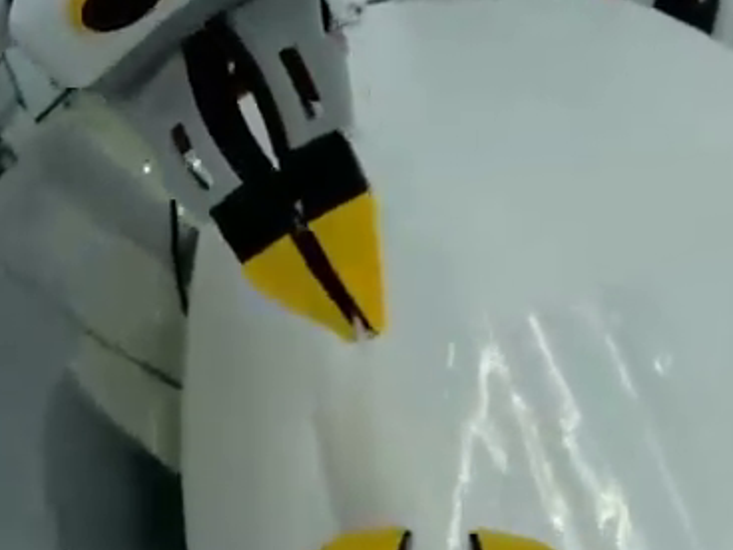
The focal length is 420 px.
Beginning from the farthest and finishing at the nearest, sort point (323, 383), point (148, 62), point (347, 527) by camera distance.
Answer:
point (323, 383) → point (347, 527) → point (148, 62)

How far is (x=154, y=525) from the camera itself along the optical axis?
18.9 cm

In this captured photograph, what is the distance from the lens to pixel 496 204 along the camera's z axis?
30.4 cm

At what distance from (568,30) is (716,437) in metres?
0.760

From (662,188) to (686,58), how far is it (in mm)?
562

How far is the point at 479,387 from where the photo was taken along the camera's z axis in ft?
0.684

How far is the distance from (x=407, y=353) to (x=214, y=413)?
0.117 metres

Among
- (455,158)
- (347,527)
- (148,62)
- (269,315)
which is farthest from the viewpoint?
(455,158)

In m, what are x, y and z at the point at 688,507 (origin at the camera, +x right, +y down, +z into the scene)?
(0.157, 0.113, 0.139)

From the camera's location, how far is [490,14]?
0.718 metres

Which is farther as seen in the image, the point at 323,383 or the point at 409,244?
the point at 409,244

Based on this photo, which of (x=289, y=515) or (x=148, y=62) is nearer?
(x=148, y=62)

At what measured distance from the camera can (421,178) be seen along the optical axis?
33.6 centimetres

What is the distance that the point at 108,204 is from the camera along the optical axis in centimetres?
29.6

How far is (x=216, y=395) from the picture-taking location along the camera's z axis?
23.0 cm

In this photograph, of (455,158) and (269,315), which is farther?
(455,158)

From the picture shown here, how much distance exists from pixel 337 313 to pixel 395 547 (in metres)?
0.080

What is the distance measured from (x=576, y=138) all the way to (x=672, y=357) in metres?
0.248

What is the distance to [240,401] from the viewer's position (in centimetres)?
22.5

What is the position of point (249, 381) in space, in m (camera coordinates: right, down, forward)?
(-0.069, 0.060, 0.233)

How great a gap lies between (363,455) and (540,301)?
138 millimetres

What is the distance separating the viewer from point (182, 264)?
32.5 centimetres

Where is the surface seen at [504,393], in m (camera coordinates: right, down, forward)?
(0.071, 0.061, 0.203)
